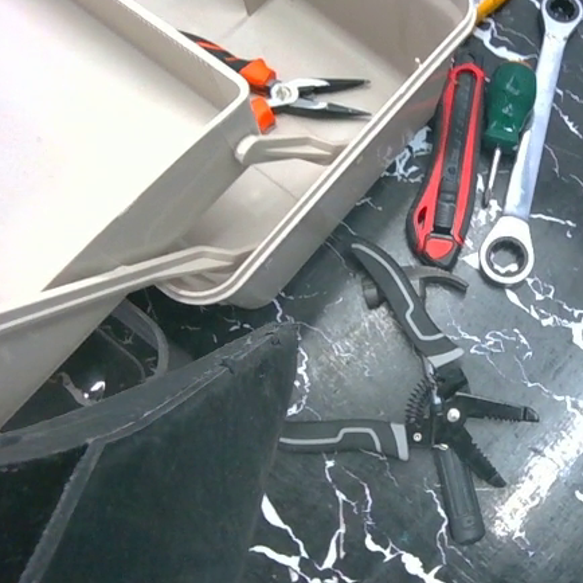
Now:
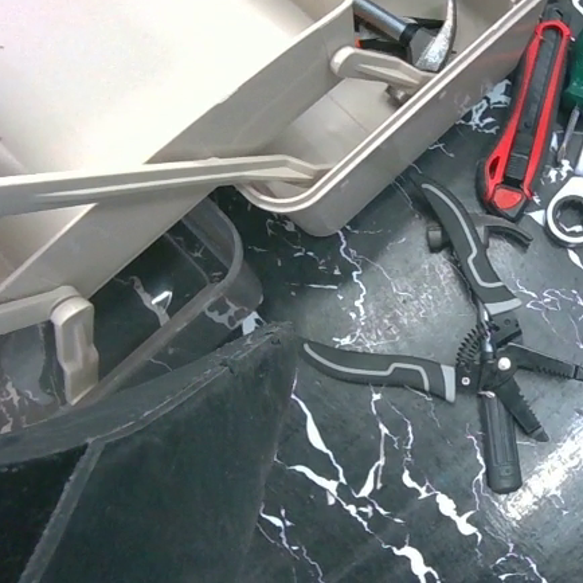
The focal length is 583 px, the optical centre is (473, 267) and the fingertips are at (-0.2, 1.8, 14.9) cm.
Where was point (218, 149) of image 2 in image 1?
[126, 256]
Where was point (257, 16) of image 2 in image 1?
[156, 109]
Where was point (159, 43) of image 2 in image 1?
[53, 147]
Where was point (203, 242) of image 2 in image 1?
[132, 330]
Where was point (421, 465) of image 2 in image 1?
[382, 527]
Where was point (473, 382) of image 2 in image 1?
[425, 436]
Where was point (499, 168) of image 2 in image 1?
[427, 218]
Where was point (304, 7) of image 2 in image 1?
[206, 97]
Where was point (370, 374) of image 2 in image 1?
[320, 443]
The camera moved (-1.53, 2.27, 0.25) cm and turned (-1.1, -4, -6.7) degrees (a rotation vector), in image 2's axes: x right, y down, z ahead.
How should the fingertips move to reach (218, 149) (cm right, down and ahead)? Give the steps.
Same point in image 1: (126, 256)
Lens distortion: small
Corrected for the turn = (126, 256) rotated by (1.1, 4, 6.7) degrees = (183, 209)
Shift in y = 209 - 149 = 60 px
Pixels from centre = 209 - 267 = -58 px
Depth = (focal length × move down - pixels from centre × move ahead) / shift = (583 × 2.27 - (-58) × 0.25) / 60 = (1323.41 - (-14.5)) / 60 = 1337.91 / 60 = 22.3 cm
Right of the camera = (x - centre x) × depth / focal length = (218 - 473) × 22.3 / 583 = -9.8 cm
Down from the camera = (y - centre y) × depth / focal length = (149 - 267) × 22.3 / 583 = -4.5 cm
Offset = (right, down, depth) - fingertips = (-9.8, -4.5, 22.3) - (-0.2, 1.8, 14.9) = (-9.6, -6.3, 7.4) cm
Would the fingertips close on that exact spot? no
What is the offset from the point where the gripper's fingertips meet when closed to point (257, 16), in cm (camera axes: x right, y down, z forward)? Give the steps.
Same point in image 1: (156, 109)
Lens distortion: small
Corrected for the turn = (156, 109) rotated by (1.1, 4, 6.7) degrees = (225, 70)
Shift in y = 70 - 16 = 54 px
Pixels from centre = 70 - 267 = -197 px
Depth = (focal length × move down - pixels from centre × move ahead) / shift = (583 × 2.27 - (-197) × 0.25) / 54 = (1323.41 - (-49.25)) / 54 = 1372.66 / 54 = 25.4 cm
Right of the camera = (x - centre x) × depth / focal length = (257 - 473) × 25.4 / 583 = -9.4 cm
Down from the camera = (y - centre y) × depth / focal length = (16 - 267) × 25.4 / 583 = -10.9 cm
Offset = (right, down, depth) - fingertips = (-9.4, -10.9, 25.4) - (-0.2, 1.8, 14.9) = (-9.2, -12.7, 10.5) cm
Would the fingertips close on that exact spot? no
